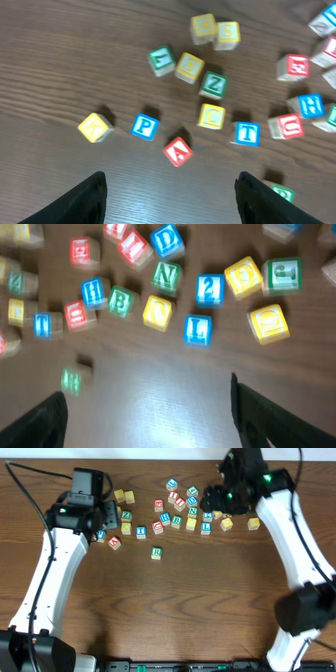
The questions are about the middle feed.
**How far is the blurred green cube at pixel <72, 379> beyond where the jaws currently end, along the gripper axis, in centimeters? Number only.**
17.9

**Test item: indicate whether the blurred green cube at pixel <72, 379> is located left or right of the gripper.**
left

